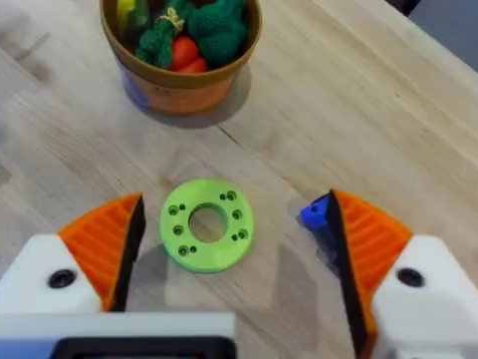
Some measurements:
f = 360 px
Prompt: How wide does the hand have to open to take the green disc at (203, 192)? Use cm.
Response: 8.7 centimeters wide.

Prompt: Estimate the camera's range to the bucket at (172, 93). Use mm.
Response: It's 320 millimeters away.

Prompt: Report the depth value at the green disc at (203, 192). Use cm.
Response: It's roughly 34.7 centimeters from the lens.

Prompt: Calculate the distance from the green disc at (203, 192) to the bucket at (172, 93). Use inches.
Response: That's roughly 3.8 inches.

